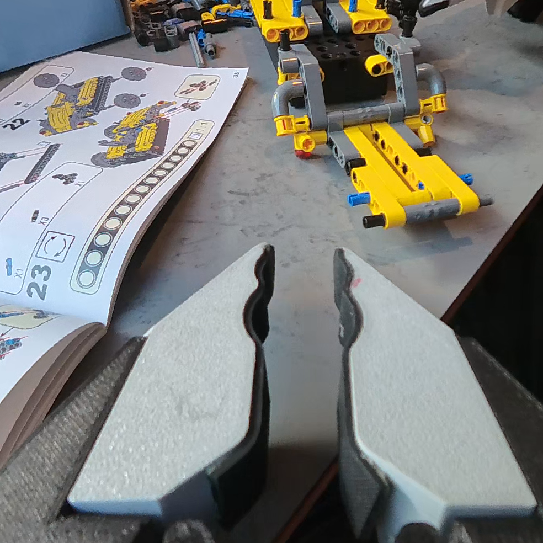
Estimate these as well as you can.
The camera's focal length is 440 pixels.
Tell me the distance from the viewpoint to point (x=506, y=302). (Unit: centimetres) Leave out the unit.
32
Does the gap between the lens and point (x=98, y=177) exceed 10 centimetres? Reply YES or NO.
YES.
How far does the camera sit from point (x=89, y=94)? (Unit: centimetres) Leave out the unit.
26
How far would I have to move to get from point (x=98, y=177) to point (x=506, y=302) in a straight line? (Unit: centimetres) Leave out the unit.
28
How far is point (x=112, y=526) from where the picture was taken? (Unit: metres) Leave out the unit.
0.06
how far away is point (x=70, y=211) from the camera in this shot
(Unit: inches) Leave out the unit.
7
